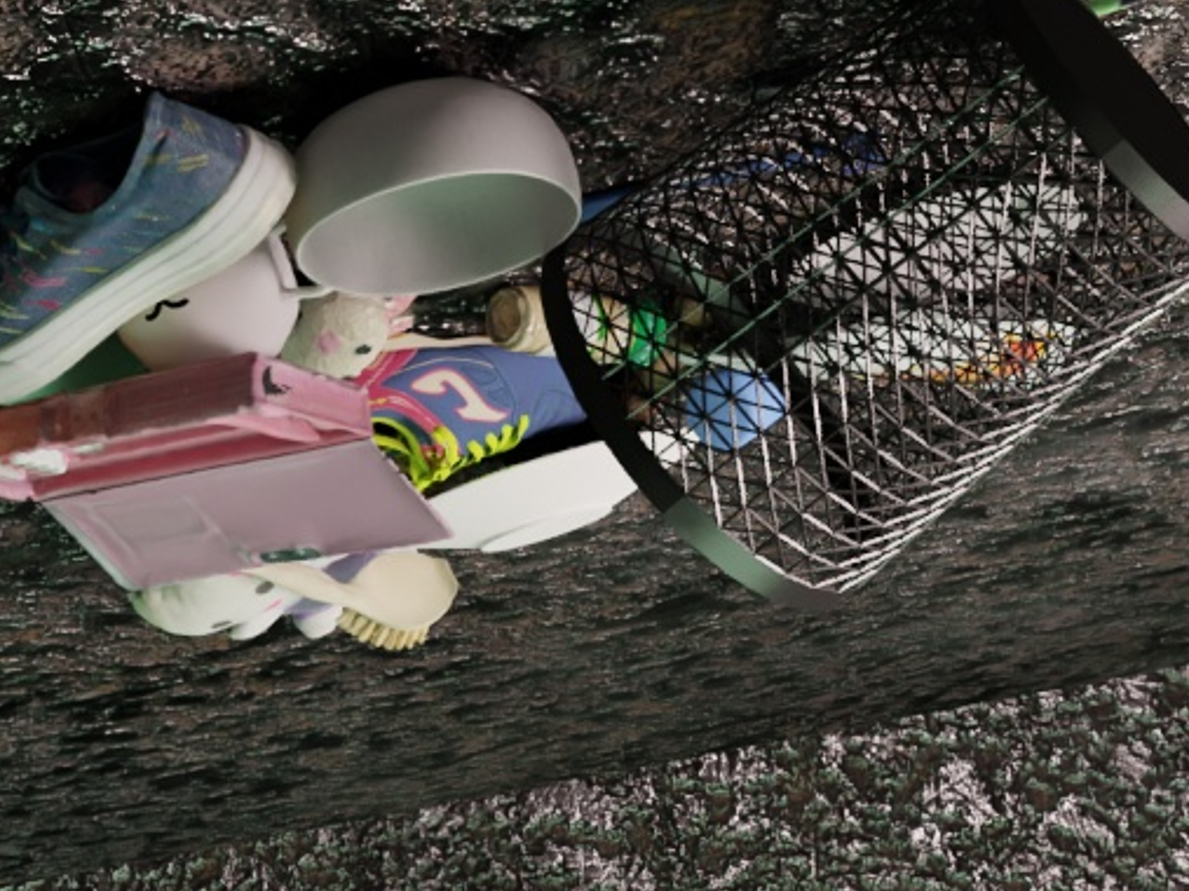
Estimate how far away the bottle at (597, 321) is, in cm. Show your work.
Edge pixels: (485, 313), (670, 340)
True span across the view ~ 10.7 cm
Apparent span = sqrt((670 - 485)**2 + (340 - 313)**2) = 187 px
Focal length ~ 2150 px
Distance from the camera = focal length * true span / apparent span = 2150 * 10.7 / 187 = 123.0 cm
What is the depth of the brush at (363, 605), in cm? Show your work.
Edge pixels: (265, 582), (448, 562)
True span across the view ~ 12.1 cm
Apparent span = sqrt((448 - 265)**2 + (582 - 562)**2) = 184 px
Distance from the camera = focal length * true span / apparent span = 2150 * 12.1 / 184 = 141.4 cm
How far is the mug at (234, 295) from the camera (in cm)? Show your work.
Edge pixels: (139, 360), (292, 262)
True span across the view ~ 8.8 cm
Apparent span = sqrt((292 - 139)**2 + (360 - 262)**2) = 182 px
Distance from the camera = focal length * true span / apparent span = 2150 * 8.8 / 182 = 104.0 cm
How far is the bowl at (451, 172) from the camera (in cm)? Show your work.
Edge pixels: (286, 210), (580, 208)
True span across the view ~ 13.3 cm
Apparent span = sqrt((580 - 286)**2 + (210 - 208)**2) = 294 px
Distance from the camera = focal length * true span / apparent span = 2150 * 13.3 / 294 = 97.3 cm
